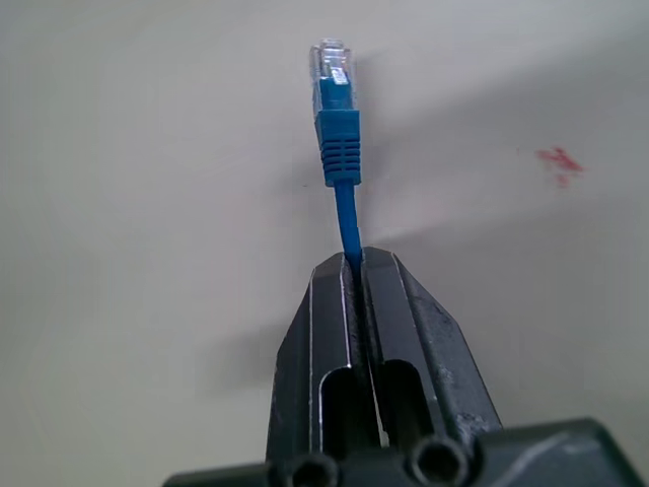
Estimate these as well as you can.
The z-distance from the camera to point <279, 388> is 65 mm.
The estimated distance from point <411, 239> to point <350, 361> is 55 mm.
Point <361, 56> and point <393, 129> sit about 31 mm from each other.
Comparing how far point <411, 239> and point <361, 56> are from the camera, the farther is point <361, 56>.
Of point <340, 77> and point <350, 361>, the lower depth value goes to point <350, 361>.
